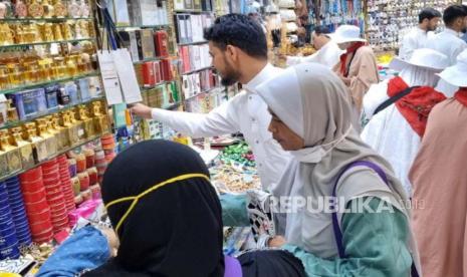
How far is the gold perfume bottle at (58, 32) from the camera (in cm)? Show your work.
Opposite edges: (55, 23), (59, 40)
True size ~ 9.4 cm
Apparent size = sqrt((59 - 55)**2 + (40 - 23)**2) = 17 px
Focal length ~ 450 px
Distance from the camera = focal length * true size / apparent size = 450 * 9.4 / 17 = 248.8 cm
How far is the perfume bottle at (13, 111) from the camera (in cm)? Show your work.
Opposite edges: (10, 99), (12, 121)
True size ~ 10.7 cm
Apparent size = sqrt((12 - 10)**2 + (121 - 99)**2) = 22 px
Distance from the camera = focal length * true size / apparent size = 450 * 10.7 / 22 = 218.9 cm
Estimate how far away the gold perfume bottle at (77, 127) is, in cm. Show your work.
Opposite edges: (80, 105), (74, 143)
True size ~ 22.5 cm
Apparent size = sqrt((80 - 74)**2 + (143 - 105)**2) = 38 px
Distance from the camera = focal length * true size / apparent size = 450 * 22.5 / 38 = 266.4 cm
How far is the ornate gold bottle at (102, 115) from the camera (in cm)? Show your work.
Opposite edges: (99, 100), (103, 135)
True size ~ 21.3 cm
Apparent size = sqrt((103 - 99)**2 + (135 - 100)**2) = 35 px
Distance from the camera = focal length * true size / apparent size = 450 * 21.3 / 35 = 273.9 cm
